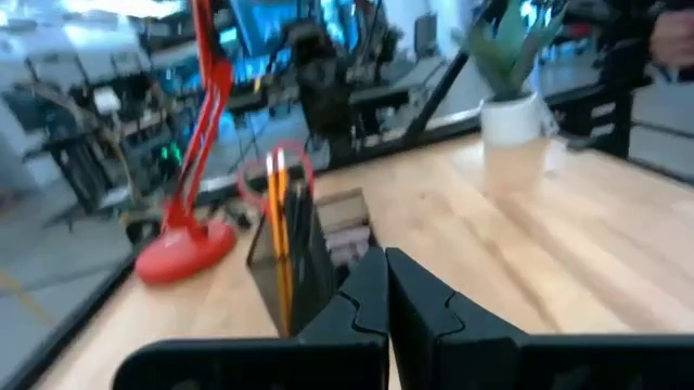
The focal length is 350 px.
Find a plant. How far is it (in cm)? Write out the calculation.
Location: (504, 47)
Edge pixels: (475, 22), (537, 53)
Size in pixels = sqrt((537 - 475)^2 + (53 - 22)^2) = 69 px
Physical size ≈ 11.8 cm
Distance = focal length * physical size / size in pixels = 350 * 11.8 / 69 = 59.9 cm
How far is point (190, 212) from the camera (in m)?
0.510
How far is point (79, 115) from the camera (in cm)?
381.2
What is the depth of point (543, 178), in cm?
47.6
